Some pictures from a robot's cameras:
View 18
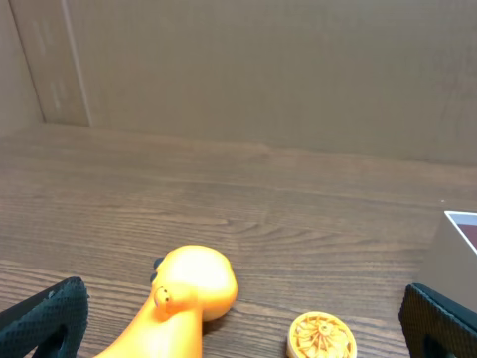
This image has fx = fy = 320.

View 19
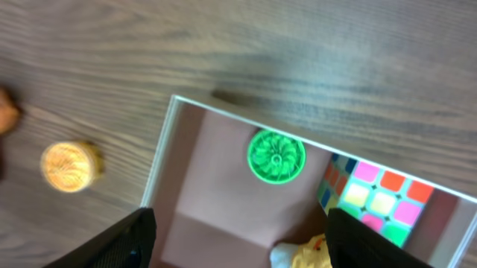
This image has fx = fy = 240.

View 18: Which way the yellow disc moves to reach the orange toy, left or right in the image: left.
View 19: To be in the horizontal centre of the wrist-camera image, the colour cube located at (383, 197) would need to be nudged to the left.
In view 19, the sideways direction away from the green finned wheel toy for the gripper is left.
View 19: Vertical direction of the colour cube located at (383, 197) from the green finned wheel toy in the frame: down
